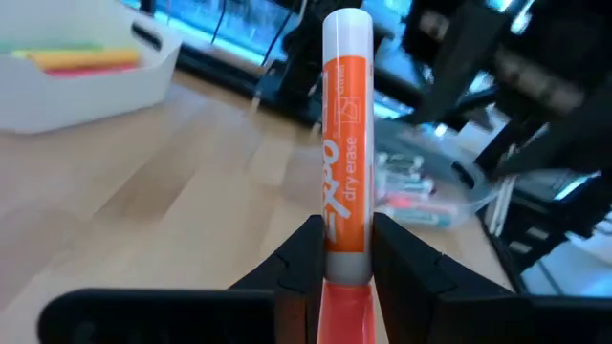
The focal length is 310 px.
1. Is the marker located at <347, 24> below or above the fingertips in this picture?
above
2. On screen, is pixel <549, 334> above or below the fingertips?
below
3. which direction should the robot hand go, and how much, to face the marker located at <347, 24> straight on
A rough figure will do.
0 cm right, 7 cm up
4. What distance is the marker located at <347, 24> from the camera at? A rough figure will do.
10 cm
